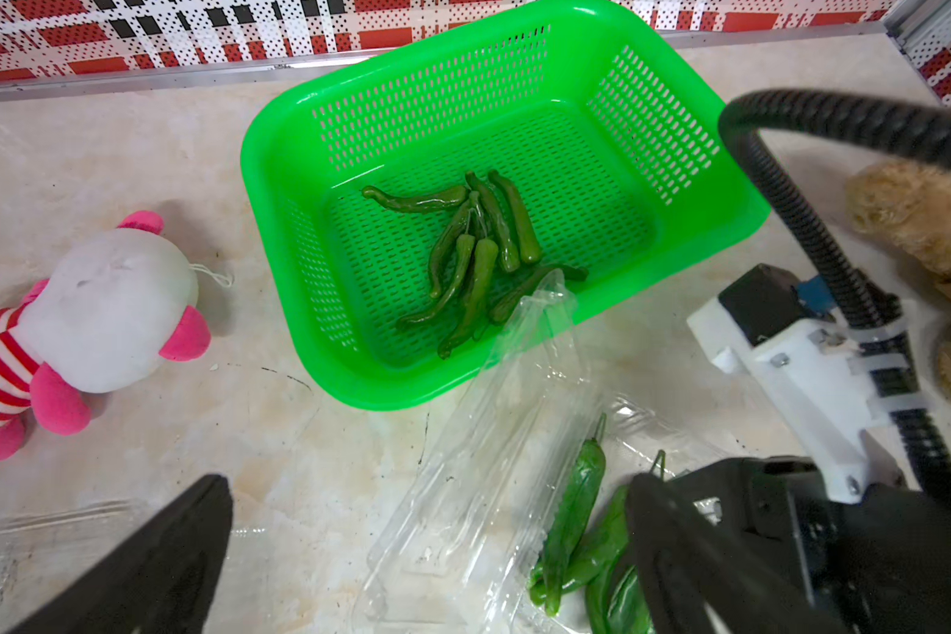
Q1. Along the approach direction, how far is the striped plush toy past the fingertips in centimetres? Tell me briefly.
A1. Around 18.2 cm to go.

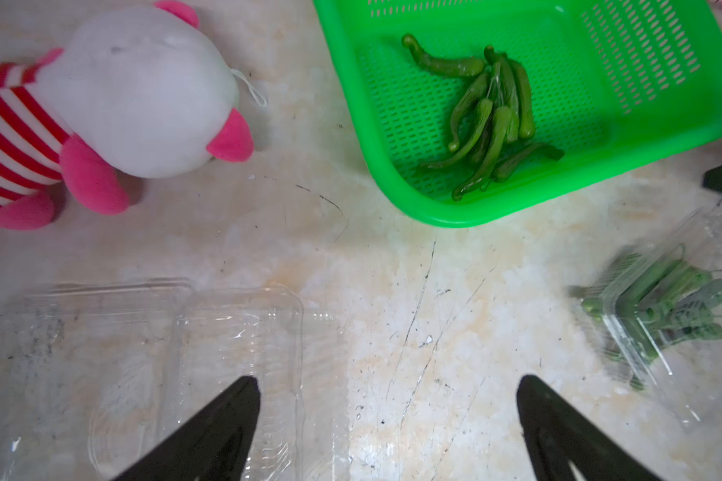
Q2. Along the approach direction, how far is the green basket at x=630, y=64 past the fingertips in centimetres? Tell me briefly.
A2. Around 31.1 cm to go.

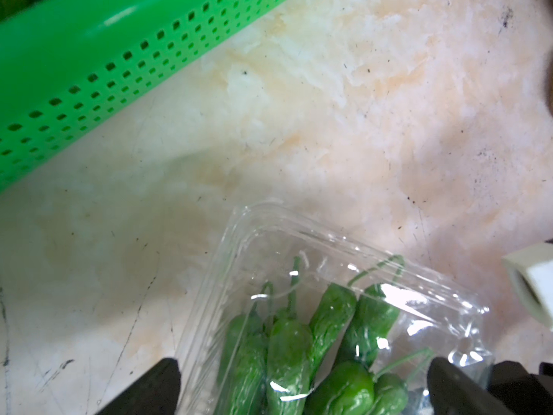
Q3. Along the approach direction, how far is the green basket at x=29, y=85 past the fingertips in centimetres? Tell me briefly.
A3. Around 2.0 cm to go.

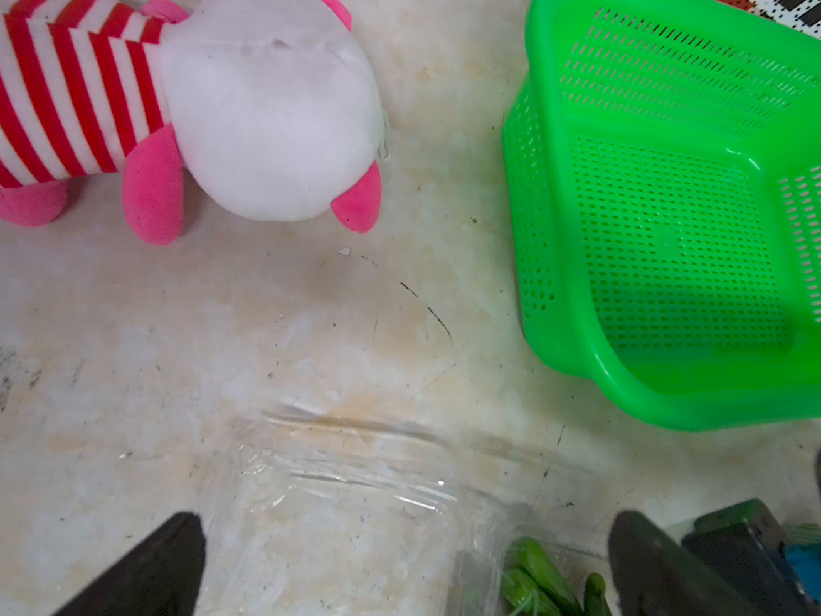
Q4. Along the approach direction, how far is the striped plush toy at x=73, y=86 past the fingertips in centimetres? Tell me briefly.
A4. Around 12.7 cm to go.

